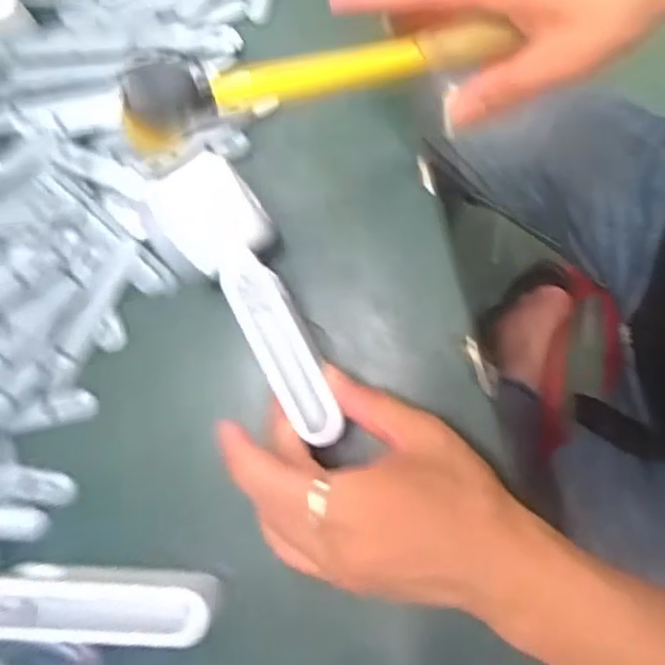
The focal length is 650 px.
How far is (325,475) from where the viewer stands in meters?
0.317

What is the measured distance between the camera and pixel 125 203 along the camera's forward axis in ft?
1.369

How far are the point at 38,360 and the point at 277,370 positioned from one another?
5.58 inches

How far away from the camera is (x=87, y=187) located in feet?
1.365

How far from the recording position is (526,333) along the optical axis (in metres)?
0.847

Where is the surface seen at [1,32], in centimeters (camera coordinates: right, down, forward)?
(-20.0, -19.4, 43.1)

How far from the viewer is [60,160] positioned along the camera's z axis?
42.2 centimetres

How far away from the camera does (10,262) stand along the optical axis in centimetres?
41.1

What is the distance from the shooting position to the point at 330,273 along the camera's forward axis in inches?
15.70

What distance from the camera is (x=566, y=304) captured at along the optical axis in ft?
2.800

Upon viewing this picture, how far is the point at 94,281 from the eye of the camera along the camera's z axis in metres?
0.412

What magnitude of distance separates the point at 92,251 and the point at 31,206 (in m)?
0.043

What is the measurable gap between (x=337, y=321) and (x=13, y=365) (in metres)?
0.175

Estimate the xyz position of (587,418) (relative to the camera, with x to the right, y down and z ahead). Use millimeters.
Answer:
(225, 70, 553)

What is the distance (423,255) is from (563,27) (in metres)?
0.165

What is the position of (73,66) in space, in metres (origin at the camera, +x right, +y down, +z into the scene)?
(-0.157, -0.174, 0.429)

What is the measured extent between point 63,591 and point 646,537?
37.7 centimetres
